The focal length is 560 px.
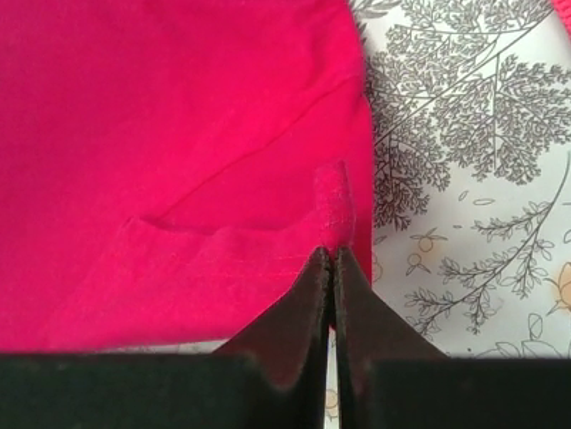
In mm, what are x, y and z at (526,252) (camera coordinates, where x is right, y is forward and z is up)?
(103, 231, -17)

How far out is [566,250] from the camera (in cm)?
22.3

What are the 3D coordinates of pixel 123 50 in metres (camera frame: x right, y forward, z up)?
(-0.104, 0.364, 0.105)

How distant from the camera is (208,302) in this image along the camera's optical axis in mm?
309

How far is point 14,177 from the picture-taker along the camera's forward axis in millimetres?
420

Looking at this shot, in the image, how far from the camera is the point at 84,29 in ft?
1.264

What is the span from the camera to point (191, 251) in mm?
326

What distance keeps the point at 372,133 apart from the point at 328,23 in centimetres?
6.2

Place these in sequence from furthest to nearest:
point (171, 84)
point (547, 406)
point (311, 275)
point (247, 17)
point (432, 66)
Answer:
point (171, 84) → point (247, 17) → point (432, 66) → point (311, 275) → point (547, 406)

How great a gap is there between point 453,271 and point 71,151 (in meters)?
0.269

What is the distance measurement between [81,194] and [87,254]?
1.57 inches

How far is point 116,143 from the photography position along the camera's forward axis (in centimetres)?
36.7

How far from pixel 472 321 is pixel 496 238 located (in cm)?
3.8

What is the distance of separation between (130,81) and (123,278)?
123 mm

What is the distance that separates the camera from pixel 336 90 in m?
0.277

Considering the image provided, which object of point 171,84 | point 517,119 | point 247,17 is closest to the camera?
point 517,119

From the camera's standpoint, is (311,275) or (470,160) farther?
(470,160)

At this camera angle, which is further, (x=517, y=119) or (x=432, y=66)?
(x=432, y=66)

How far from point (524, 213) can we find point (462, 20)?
3.73 inches

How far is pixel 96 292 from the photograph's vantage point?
14.37 inches

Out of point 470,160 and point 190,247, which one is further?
point 190,247

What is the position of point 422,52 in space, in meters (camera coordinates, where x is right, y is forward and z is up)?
(0.066, 0.262, 0.078)

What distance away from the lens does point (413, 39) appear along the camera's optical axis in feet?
0.869
